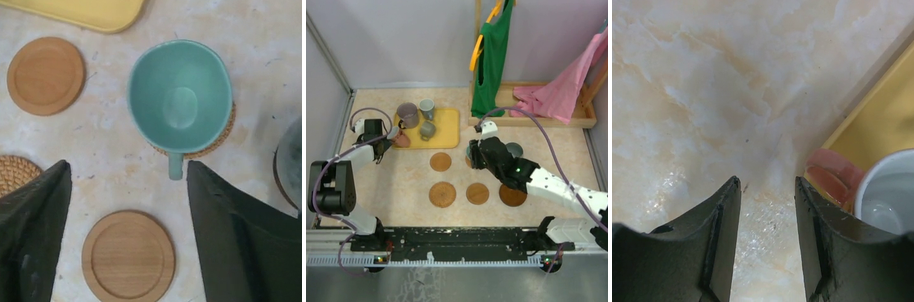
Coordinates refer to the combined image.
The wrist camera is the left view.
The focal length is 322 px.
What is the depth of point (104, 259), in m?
0.305
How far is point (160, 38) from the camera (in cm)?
34.8
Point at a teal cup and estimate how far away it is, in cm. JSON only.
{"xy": [179, 99], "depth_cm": 31.8}
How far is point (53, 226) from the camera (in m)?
0.114
